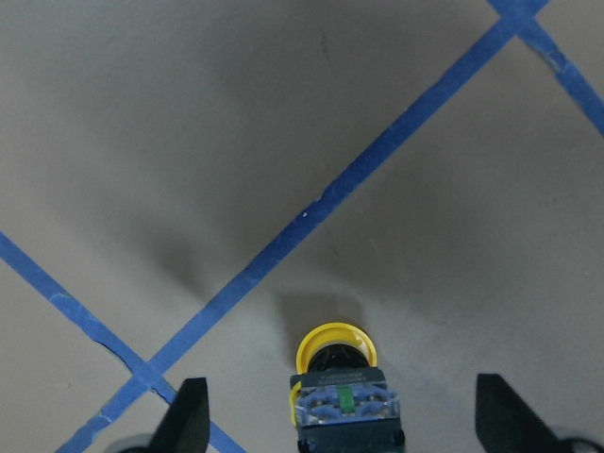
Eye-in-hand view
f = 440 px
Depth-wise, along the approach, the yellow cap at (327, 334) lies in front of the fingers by 4.9 cm.
